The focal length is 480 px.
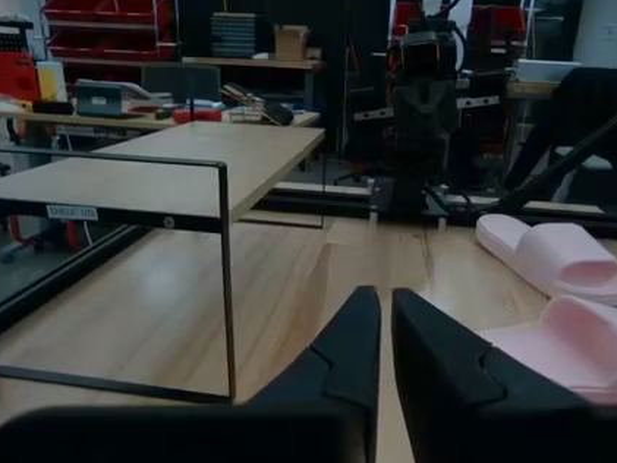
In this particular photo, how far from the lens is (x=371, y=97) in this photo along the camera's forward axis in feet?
1.979

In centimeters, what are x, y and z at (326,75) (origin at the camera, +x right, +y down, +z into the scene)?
(18.6, -158.4, 481.5)

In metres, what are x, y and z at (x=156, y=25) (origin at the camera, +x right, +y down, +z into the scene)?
(-1.455, -1.978, 4.646)

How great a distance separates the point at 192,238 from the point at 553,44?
506.5cm

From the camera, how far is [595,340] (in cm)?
35.3

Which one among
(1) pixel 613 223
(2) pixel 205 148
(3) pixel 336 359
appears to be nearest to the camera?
(3) pixel 336 359

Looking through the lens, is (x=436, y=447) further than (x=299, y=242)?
No

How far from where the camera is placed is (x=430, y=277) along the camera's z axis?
22.05 inches

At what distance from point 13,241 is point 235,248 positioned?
2.614 metres

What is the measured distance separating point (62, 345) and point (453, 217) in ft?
1.815

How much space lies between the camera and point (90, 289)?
1.714 ft

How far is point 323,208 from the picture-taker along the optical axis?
780 millimetres

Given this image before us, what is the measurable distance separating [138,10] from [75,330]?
198.59 inches

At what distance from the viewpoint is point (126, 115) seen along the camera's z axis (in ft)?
7.290

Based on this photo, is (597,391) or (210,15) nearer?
(597,391)

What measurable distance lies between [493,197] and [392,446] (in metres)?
0.577

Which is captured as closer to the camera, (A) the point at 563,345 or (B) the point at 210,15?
(A) the point at 563,345

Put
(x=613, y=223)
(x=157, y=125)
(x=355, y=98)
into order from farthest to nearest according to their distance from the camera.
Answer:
(x=157, y=125), (x=613, y=223), (x=355, y=98)

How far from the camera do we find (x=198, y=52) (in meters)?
4.926

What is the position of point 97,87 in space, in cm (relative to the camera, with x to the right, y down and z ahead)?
(-92.4, -63.5, 214.6)

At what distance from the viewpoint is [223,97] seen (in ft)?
9.341

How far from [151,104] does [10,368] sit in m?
2.282

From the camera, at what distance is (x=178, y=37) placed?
4851 millimetres
